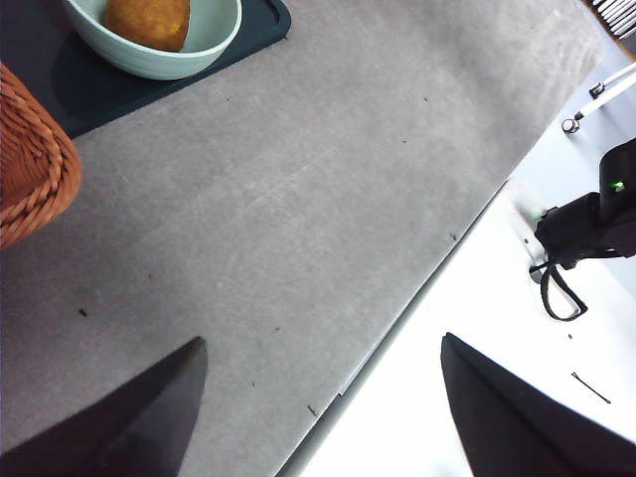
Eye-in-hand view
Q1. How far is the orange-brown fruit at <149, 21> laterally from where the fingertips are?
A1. left 12.0 centimetres

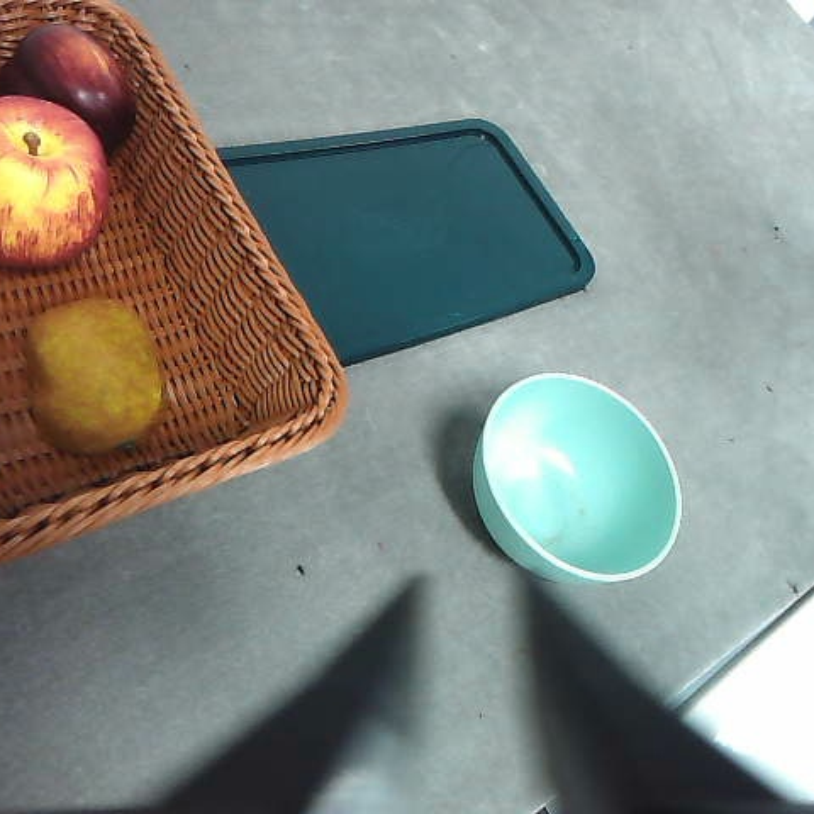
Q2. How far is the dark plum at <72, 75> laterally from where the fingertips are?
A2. left 19.8 centimetres

